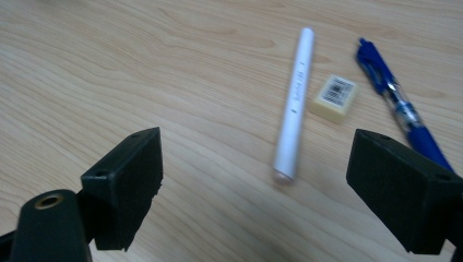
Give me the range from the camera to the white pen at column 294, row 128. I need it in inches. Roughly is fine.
~6 inches.
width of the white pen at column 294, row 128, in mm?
~13 millimeters.
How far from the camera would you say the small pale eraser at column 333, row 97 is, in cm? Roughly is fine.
~16 centimeters.
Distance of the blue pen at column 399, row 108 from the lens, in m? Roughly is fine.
~0.16 meters.
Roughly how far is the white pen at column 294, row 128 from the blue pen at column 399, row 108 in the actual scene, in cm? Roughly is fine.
~7 centimeters.
